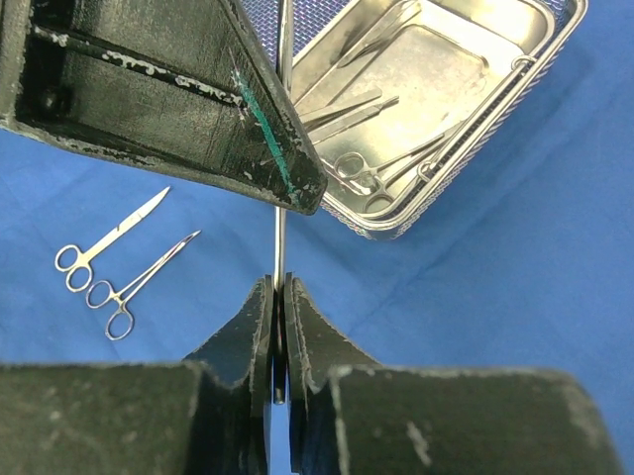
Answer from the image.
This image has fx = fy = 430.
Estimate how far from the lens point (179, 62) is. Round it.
11 centimetres
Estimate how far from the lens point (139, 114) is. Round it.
11 centimetres
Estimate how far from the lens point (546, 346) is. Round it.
33 centimetres
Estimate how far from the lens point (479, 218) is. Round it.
36 centimetres
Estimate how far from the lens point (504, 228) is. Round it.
36 centimetres
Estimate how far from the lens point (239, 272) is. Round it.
37 centimetres
